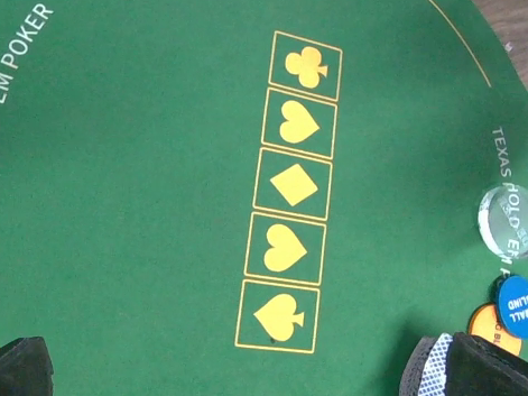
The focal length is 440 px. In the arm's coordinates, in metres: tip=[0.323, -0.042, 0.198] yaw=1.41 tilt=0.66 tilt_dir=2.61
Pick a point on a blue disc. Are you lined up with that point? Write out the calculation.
Blue disc: at (521, 311)
Going straight down, the gripper lands at: (168, 308)
Error right in the image ≈ 0.274 m
Error up in the image ≈ -0.010 m
Image right, in the arm's axes = (cos(yaw), sin(yaw)) = (cos(1.41), sin(1.41)) = (0.160, 0.987)
Image up, in the arm's axes = (-sin(yaw), cos(yaw)) = (-0.987, 0.160)
Move = error right · image right + error up · image up = 0.274 · (0.160, 0.987) + (-0.010) · (-0.987, 0.160) = (0.054, 0.269) m
Goal = tip + move = (0.323, -0.042) + (0.054, 0.269) = (0.377, 0.227) m
Distance to move = √(0.054² + 0.269²) = 0.274 m
Lined up (within 0.02 m)? 0.274 ≥ 0.02, so no
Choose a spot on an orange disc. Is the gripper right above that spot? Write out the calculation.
Orange disc: at (485, 327)
Going straight down, the gripper lands at: (168, 308)
Error right in the image ≈ 0.240 m
Error up in the image ≈ -0.021 m
Image right, in the arm's axes = (cos(yaw), sin(yaw)) = (cos(1.41), sin(1.41)) = (0.160, 0.987)
Image up, in the arm's axes = (-sin(yaw), cos(yaw)) = (-0.987, 0.160)
Move = error right · image right + error up · image up = 0.240 · (0.160, 0.987) + (-0.021) · (-0.987, 0.160) = (0.059, 0.234) m
Goal = tip + move = (0.323, -0.042) + (0.059, 0.234) = (0.382, 0.192) m
Distance to move = √(0.059² + 0.234²) = 0.241 m
Lined up (within 0.02 m)? 0.241 ≥ 0.02, so no
